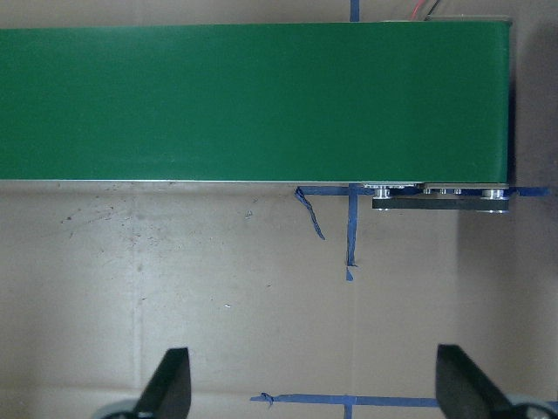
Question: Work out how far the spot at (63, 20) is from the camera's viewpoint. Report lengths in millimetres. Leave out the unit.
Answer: 467

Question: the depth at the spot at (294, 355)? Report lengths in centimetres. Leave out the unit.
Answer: 46.7

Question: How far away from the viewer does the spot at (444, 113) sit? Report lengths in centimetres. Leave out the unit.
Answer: 37.8

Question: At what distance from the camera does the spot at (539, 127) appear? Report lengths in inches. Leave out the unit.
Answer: 17.4

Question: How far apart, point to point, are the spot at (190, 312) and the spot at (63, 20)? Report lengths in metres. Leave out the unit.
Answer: 0.372

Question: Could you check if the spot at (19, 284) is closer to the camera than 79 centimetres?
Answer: Yes.

